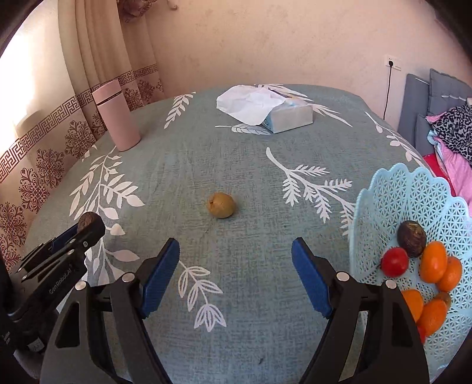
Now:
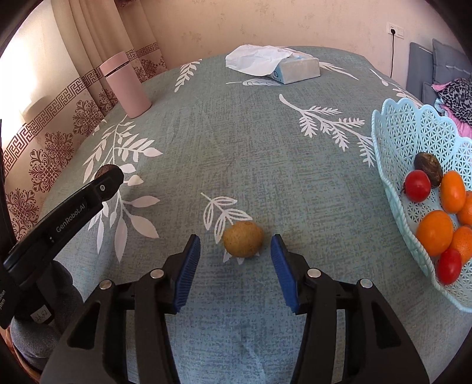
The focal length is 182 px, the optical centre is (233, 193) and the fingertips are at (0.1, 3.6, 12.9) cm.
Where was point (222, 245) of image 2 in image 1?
[193, 313]
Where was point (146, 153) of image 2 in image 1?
[129, 200]
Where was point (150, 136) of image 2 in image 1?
[135, 181]
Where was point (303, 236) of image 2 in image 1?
[268, 313]
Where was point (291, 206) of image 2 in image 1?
[260, 284]
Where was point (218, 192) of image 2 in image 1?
[193, 261]
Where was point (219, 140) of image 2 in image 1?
[200, 200]
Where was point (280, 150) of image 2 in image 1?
[258, 221]
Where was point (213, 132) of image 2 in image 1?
[195, 189]
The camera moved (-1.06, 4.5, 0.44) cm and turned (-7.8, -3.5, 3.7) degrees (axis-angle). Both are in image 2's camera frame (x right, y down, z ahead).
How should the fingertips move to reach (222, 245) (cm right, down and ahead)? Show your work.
Match in image 1: (193, 313)
Lens distortion: too large to triangulate
Depth ≈ 13.8 cm
Right of the camera = (x − centre x) × depth ÷ focal length = (222 − 233) × 13.8 ÷ 182 = -0.8 cm
Down from the camera = (y − centre y) × depth ÷ focal length = (245 − 193) × 13.8 ÷ 182 = 3.9 cm
From the fingertips = (right, down, depth) − fingertips = (-0.8, 3.9, 13.8) − (0.1, 3.6, 12.9) = (-0.9, 0.3, 0.9) cm
Between the fingers? maybe
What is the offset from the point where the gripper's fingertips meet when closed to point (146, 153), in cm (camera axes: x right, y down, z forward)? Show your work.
Match in image 1: (129, 200)
Lens distortion: too large to triangulate
Depth ≈ 23.6 cm
Right of the camera ≈ -12.6 cm
Down from the camera ≈ -5.8 cm
From the fingertips = (right, down, depth) − fingertips = (-12.6, -5.8, 23.6) − (0.1, 3.6, 12.9) = (-12.7, -9.4, 10.7) cm
Between the fingers? no
